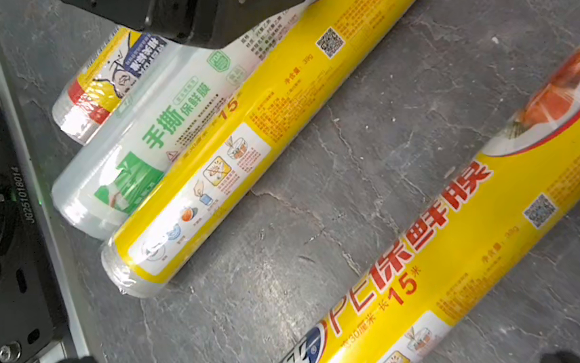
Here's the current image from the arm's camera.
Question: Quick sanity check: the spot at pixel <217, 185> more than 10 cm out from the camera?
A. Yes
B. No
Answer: A

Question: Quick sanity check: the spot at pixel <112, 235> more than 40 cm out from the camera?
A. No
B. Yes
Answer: A

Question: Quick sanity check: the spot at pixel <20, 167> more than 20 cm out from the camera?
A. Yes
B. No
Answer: A

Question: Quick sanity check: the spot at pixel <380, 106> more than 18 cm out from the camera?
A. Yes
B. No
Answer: A

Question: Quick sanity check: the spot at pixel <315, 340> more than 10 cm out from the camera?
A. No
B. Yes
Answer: B

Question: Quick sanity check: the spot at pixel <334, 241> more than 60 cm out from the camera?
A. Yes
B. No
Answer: B

